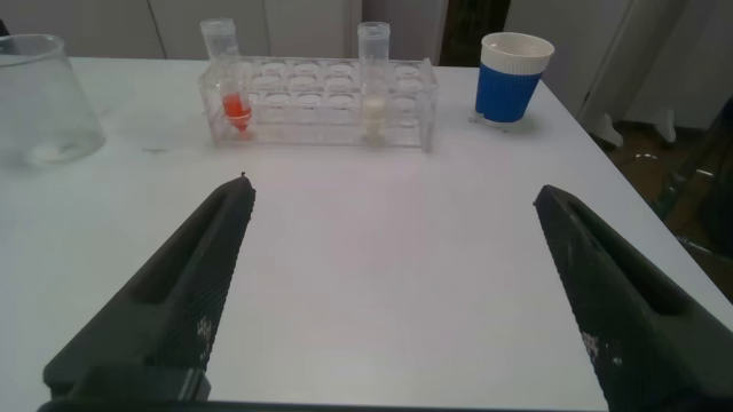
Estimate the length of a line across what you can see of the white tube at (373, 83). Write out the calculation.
True span ≈ 11.9 cm
Endpoints: (373, 22), (373, 142)
Span in pixels = 142 - 22 = 120 px
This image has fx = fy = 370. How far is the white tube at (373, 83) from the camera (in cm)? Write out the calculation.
Depth = focal length × true span / span in pixels = 370 × 11.9 / 120 = 36.7 cm
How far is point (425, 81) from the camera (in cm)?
38.0
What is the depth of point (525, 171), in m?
0.389
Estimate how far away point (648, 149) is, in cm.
167.4
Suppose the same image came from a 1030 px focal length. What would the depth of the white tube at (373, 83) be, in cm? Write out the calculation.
Depth = focal length × true span / span in pixels = 1030 × 11.9 / 120 = 102.1 cm
